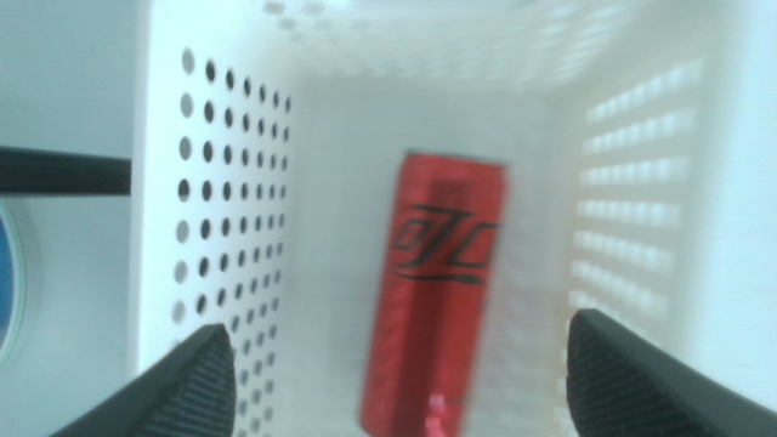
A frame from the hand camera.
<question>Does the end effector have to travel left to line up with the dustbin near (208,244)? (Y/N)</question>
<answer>Y</answer>
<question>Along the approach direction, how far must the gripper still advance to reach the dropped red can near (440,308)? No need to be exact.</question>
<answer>around 9 cm</answer>
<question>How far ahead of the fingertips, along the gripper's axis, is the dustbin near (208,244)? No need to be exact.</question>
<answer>around 9 cm</answer>
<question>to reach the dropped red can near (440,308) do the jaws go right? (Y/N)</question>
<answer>Y</answer>
